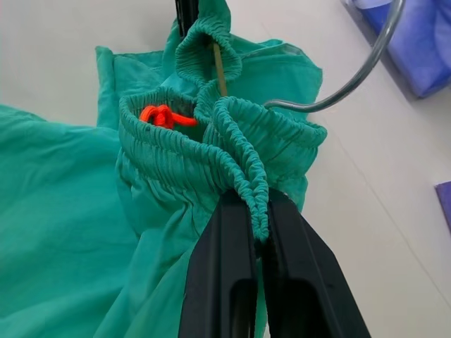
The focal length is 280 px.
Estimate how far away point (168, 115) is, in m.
0.136
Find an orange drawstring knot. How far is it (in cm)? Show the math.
Position in the image: (161, 115)
Edge pixels: (143, 109), (194, 125)
Apparent size = sqrt((194 - 143)**2 + (125 - 109)**2) = 53 px
Physical size ~ 2.6 cm
Depth = focal length * physical size / apparent size = 280 * 2.6 / 53 = 13.7 cm
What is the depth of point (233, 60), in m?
0.177
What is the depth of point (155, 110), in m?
0.136
